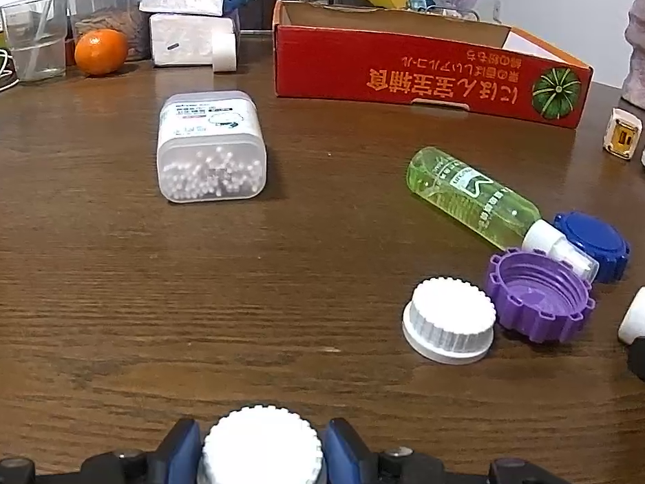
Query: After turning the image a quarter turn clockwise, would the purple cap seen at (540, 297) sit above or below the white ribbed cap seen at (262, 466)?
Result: below
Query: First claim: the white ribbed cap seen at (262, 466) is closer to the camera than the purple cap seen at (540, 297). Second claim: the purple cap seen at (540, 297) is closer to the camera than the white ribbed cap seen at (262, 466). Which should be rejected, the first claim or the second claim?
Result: the second claim
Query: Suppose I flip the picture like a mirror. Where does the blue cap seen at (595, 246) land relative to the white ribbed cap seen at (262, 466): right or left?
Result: left
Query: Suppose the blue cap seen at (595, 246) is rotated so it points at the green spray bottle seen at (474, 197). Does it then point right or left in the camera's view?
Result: left
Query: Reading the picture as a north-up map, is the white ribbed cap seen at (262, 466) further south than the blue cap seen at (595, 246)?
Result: yes
